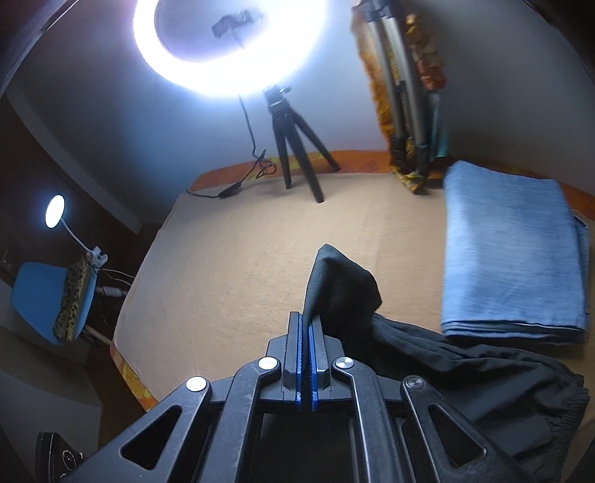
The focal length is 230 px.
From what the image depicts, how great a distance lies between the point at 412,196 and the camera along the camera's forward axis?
1.094 ft

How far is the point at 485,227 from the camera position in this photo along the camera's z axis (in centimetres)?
23.2

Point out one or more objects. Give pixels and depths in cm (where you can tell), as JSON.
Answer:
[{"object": "black tripod", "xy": [301, 154], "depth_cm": 34.4}, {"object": "folded blue garment", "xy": [509, 253]}, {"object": "blue chair", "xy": [48, 297]}, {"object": "pants", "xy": [342, 289]}]

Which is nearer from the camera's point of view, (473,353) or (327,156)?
(473,353)

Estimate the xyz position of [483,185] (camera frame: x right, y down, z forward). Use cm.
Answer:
(27.3, -10.6, 25.1)

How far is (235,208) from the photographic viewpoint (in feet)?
1.623

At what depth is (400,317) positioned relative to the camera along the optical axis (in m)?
0.263

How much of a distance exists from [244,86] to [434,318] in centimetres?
41.0

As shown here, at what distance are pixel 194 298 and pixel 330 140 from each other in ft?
1.412

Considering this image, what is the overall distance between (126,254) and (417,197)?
2.112 m

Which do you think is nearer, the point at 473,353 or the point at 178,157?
the point at 473,353

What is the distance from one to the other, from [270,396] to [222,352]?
31.9cm

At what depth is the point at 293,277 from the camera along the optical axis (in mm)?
353

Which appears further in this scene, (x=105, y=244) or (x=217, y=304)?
(x=105, y=244)

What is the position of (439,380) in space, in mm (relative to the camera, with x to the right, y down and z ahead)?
(145, 129, 181)

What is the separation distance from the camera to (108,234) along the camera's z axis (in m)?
1.409

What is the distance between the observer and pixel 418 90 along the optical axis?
224 mm

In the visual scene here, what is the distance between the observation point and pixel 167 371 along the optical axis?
0.366 meters
